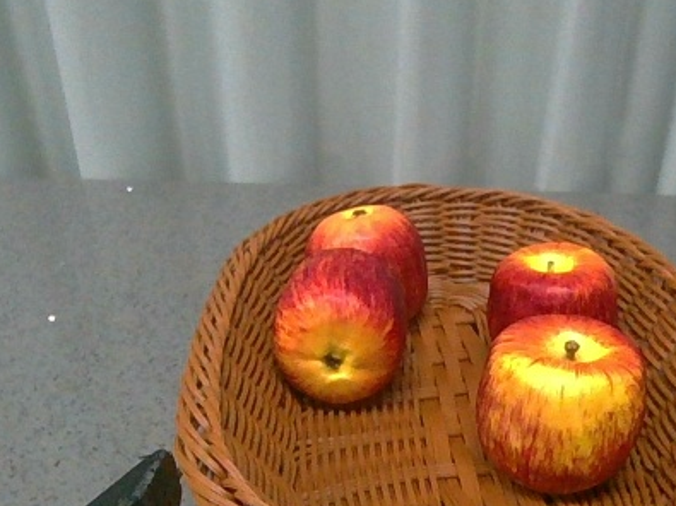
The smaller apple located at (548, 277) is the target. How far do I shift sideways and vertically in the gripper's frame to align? right 6.7cm, down 8.1cm
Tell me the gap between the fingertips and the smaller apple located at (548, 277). roughly 24.5cm
